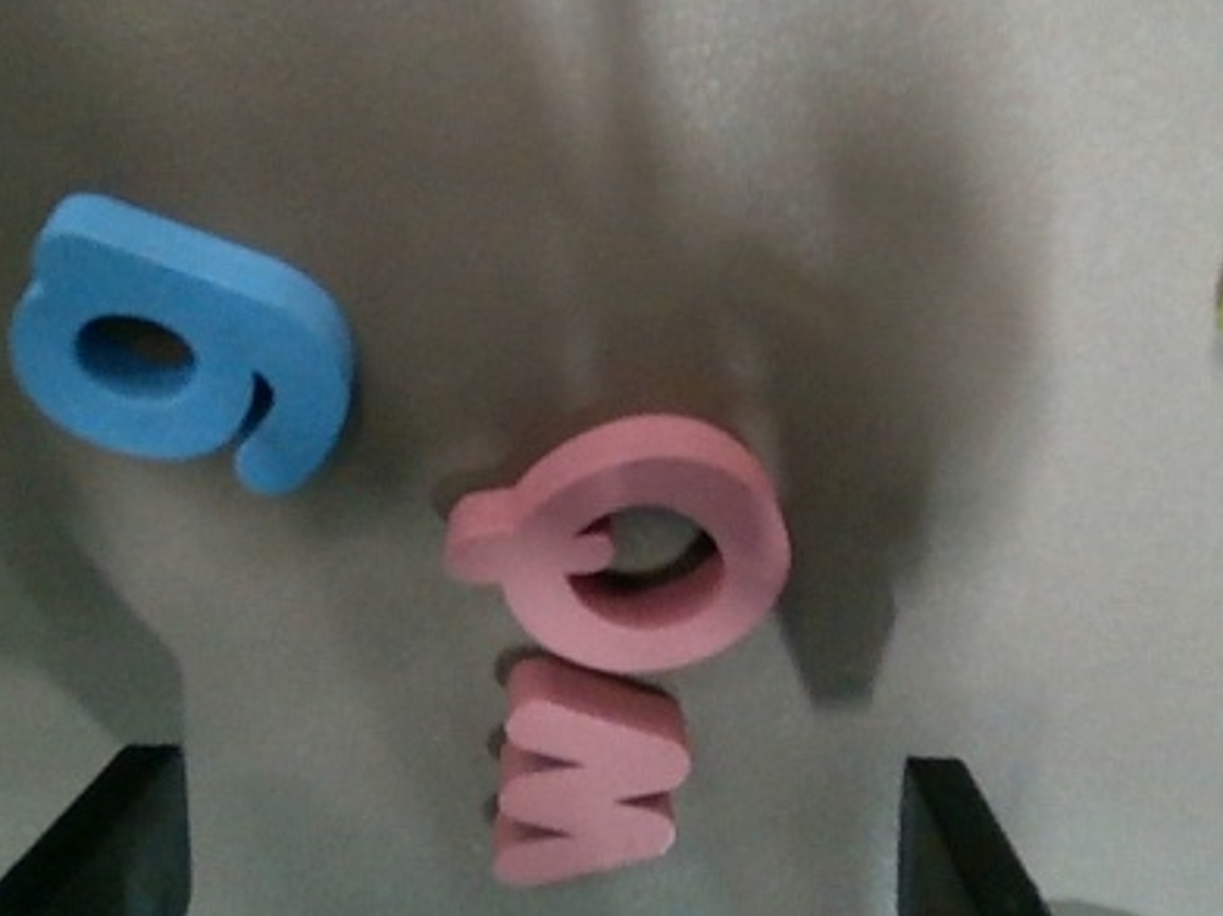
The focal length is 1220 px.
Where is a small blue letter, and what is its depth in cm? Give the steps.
Location: (164, 342)
Edge pixels: (26, 296), (350, 404)
Span in pixels = √((350 − 26)² + (404 − 296)²) = 342 px
Physical span ≈ 3.2 cm
Depth = focal length × physical span ÷ span in pixels = 1220 × 3.2 ÷ 342 = 11.4 cm
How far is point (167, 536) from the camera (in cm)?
13.9
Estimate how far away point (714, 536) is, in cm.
13.6
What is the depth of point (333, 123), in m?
0.115
